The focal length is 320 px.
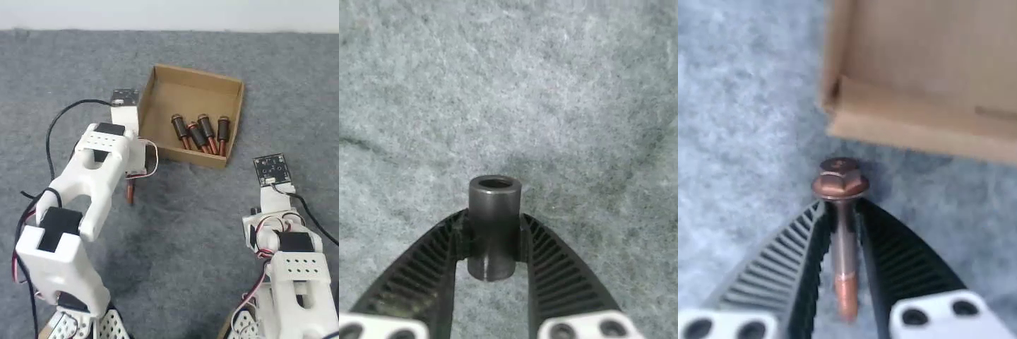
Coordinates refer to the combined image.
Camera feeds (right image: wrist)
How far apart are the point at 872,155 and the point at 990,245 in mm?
66

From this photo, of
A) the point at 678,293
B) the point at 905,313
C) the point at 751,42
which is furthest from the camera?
the point at 678,293

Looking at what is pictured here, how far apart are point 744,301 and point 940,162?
0.083 metres

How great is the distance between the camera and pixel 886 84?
0.374ft

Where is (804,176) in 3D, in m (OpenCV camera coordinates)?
(-0.017, 0.003, 0.127)

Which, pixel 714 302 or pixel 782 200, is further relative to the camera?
pixel 782 200

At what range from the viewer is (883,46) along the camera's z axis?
0.359 feet

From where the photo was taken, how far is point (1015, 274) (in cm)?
14.2

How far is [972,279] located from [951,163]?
5.8cm

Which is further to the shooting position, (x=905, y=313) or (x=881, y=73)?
(x=881, y=73)

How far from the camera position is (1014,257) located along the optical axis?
138mm

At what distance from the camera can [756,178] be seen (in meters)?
0.129

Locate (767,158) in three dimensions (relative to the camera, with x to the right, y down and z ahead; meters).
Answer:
(-0.031, -0.004, 0.125)

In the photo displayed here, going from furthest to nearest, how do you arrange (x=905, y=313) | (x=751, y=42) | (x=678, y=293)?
(x=678, y=293)
(x=751, y=42)
(x=905, y=313)

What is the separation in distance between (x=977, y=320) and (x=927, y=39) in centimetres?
8.7

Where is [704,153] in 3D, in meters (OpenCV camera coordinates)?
(-0.054, -0.006, 0.125)

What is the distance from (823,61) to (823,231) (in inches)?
2.31

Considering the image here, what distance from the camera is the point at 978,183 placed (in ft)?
0.412

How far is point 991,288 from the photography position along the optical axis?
5.70 inches

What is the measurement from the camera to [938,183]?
4.97 inches

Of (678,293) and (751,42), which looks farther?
(678,293)

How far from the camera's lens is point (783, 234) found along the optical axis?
10.5 centimetres

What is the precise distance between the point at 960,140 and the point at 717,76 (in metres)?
0.085
